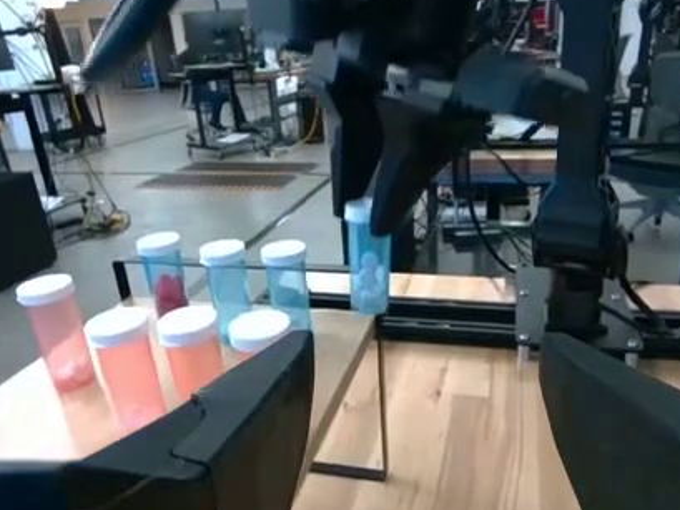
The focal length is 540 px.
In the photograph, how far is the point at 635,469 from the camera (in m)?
0.071

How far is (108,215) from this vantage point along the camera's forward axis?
396.0 cm

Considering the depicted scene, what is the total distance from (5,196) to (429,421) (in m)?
3.188

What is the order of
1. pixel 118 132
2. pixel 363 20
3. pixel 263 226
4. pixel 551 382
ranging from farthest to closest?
pixel 118 132, pixel 263 226, pixel 363 20, pixel 551 382

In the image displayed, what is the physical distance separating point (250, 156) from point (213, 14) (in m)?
1.378

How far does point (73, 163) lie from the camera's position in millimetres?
5083

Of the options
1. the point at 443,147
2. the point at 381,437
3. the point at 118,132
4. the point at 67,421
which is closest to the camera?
the point at 443,147

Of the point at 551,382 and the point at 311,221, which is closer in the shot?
the point at 551,382

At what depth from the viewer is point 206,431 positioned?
66 mm

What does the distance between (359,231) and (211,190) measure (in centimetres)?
441.3

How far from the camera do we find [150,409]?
0.266m

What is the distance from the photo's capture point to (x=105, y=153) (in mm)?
5575

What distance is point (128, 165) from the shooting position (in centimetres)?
534.5

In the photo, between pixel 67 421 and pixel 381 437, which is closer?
pixel 67 421

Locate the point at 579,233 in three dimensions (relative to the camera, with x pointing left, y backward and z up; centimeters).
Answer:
(-23.4, -50.7, 2.1)

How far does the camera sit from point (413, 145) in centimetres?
23.6

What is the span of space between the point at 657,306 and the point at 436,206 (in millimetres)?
2182

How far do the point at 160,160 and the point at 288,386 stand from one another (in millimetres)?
5727

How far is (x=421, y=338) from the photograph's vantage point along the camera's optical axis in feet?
1.984

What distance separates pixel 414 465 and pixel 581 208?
288mm

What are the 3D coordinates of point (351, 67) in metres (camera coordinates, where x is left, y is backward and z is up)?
(-0.006, -0.240, 0.083)

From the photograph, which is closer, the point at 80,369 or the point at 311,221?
the point at 80,369

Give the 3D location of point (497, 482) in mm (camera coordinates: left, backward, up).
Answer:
(-122, -402, -176)
